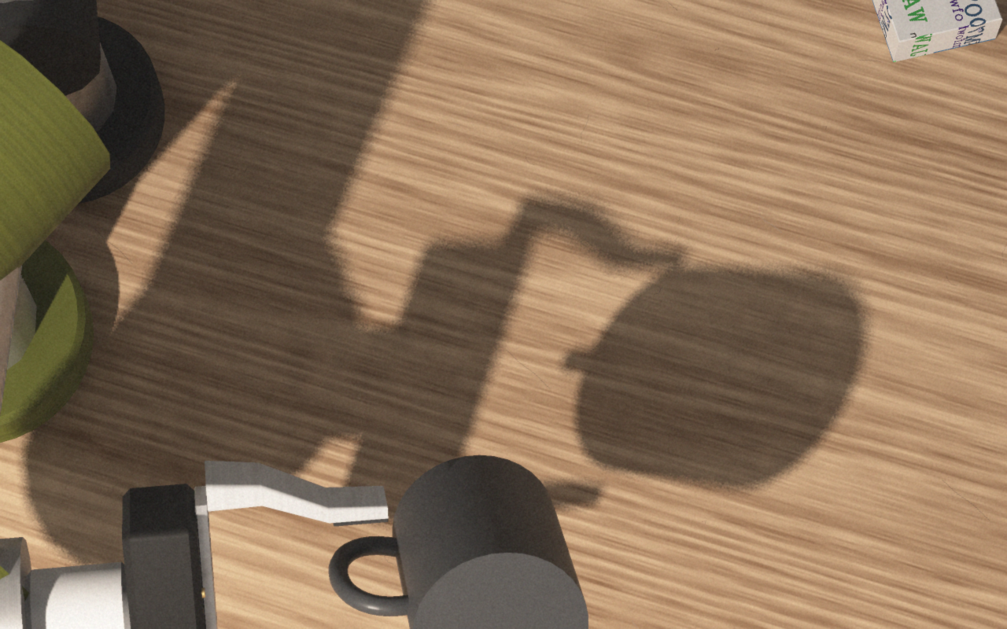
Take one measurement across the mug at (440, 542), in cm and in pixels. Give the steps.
Real span ≈ 11.6 cm
Endpoints: (348, 542), (565, 542)
Span in pixels = 565 − 348 = 217 px
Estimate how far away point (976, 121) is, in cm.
148.2
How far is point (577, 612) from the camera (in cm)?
114.1
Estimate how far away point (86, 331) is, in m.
1.42
